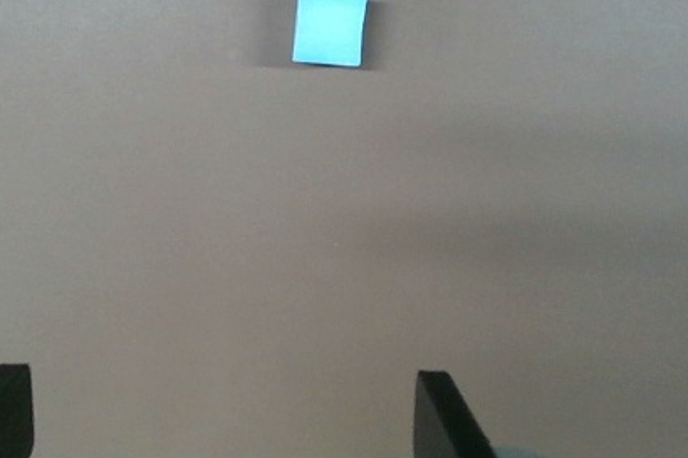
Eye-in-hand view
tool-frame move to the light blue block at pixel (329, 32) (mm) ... right: 64 / up: 137 / forward: 398
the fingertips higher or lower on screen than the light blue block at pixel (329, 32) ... lower
